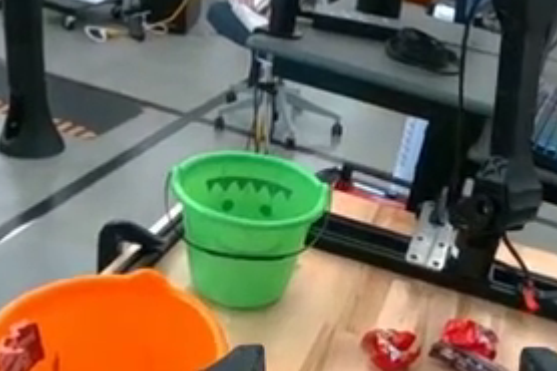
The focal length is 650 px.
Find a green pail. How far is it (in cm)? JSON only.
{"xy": [253, 197], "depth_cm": 78.8}
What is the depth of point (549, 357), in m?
0.100
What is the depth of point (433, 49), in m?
1.179
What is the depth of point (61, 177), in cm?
263.8
